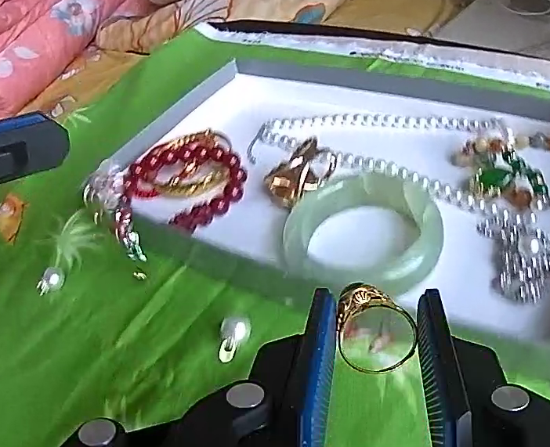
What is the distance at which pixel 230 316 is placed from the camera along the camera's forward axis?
0.721 feet

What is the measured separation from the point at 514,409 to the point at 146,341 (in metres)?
0.197

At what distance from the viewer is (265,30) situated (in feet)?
1.611

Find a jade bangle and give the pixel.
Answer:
(363, 234)

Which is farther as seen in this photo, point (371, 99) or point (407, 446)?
point (371, 99)

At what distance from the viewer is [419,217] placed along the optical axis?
0.770 feet

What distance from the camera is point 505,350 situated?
6.35 inches

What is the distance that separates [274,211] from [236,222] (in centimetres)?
2.3

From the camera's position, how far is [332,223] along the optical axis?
25.8 centimetres

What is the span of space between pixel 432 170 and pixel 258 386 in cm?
21.7

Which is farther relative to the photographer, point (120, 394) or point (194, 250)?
point (194, 250)

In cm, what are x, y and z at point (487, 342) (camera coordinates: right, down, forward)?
(7.7, 4.6, 16.3)

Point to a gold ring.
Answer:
[375, 324]

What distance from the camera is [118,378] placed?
21.9cm

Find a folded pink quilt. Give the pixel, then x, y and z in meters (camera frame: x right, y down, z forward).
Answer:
[3, 38], at (-0.632, -0.387, 0.906)

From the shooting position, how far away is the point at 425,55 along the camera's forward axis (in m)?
0.379

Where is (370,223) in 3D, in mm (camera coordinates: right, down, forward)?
(50, 0, 251)

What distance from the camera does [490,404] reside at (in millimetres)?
70

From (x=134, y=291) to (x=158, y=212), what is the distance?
6.0 cm

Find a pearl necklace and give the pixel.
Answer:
(372, 122)

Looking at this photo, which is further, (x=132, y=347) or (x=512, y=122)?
(x=512, y=122)
